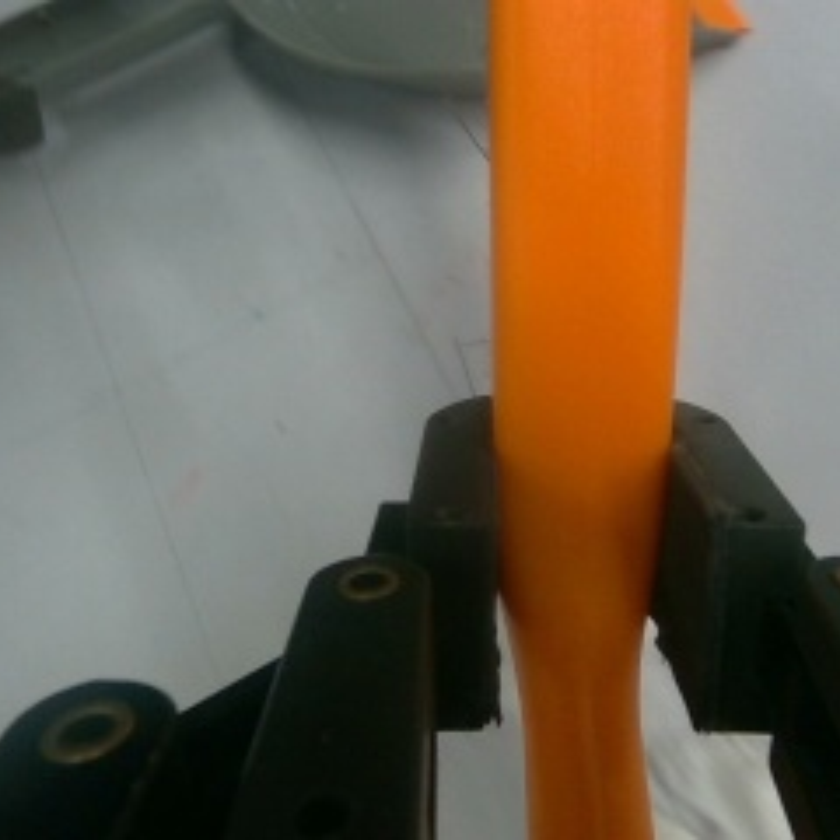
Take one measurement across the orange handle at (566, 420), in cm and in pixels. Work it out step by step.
Physical size ≈ 2.1 cm
Edges: (495, 420), (670, 420)
Size in the image = 670 − 495 = 175 px
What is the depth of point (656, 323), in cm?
8.6
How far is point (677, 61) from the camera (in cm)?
8.1
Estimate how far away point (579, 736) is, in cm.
9.6
